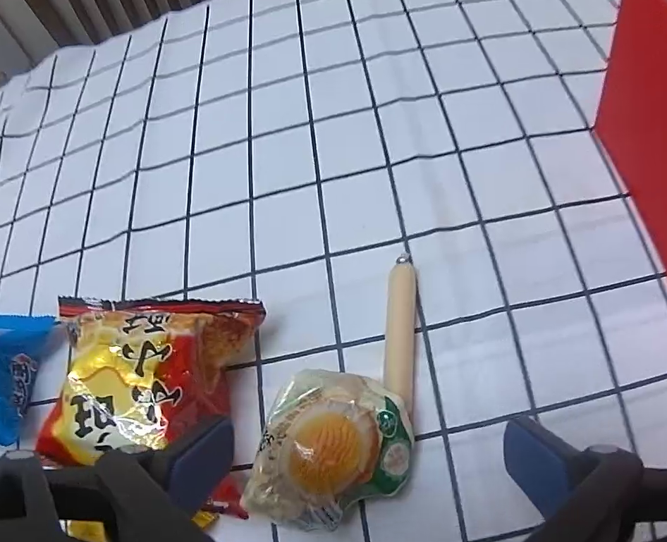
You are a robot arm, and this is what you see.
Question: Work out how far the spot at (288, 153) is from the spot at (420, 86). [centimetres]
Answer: Close to 8.8 cm.

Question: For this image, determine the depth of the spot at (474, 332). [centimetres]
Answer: 21.8 cm from the camera.

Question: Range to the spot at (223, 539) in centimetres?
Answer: The camera is 19.8 cm from the spot at (223, 539).

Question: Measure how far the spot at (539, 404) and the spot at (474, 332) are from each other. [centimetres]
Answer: My estimate is 4.2 cm.

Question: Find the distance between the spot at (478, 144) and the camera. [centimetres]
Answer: The camera is 26.6 cm from the spot at (478, 144).

